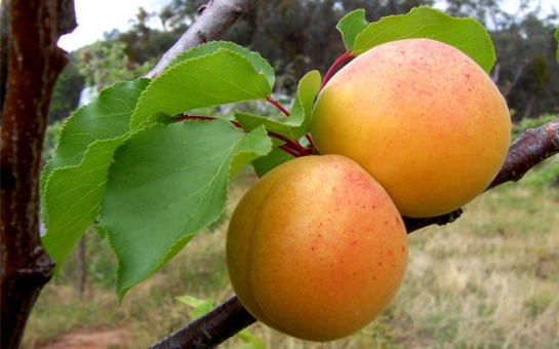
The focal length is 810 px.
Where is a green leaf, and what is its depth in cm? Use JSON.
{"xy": [84, 165], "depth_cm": 20.2}
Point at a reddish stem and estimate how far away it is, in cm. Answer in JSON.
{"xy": [284, 147], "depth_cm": 23.0}
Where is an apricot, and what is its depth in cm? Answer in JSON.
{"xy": [416, 123], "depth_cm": 20.9}
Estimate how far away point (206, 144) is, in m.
0.200
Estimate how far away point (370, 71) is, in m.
0.218
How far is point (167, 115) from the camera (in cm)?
21.3
